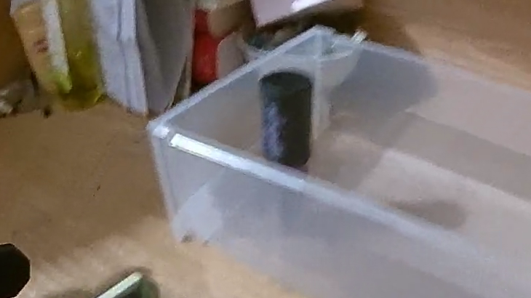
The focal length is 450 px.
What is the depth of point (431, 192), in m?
0.293
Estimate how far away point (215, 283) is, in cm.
23.7
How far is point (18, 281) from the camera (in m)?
0.127
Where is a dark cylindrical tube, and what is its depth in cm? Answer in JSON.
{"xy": [286, 93], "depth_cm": 19.9}
